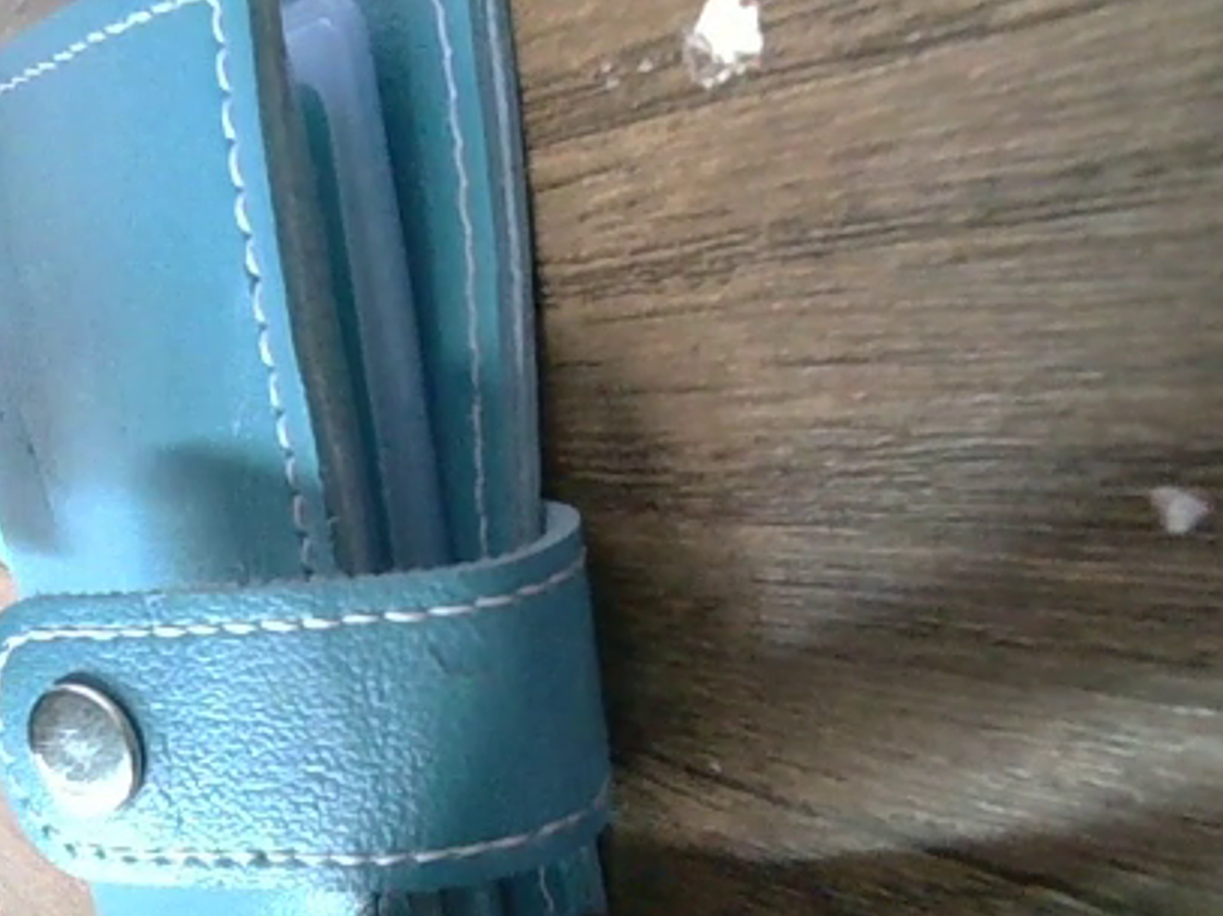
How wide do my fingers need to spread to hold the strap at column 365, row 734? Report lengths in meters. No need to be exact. 0.02 meters.
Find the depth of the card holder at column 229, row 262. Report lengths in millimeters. 79 millimeters.
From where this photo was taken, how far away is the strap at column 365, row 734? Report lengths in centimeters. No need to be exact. 7 centimeters.
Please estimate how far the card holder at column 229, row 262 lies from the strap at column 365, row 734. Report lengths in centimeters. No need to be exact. 3 centimeters.
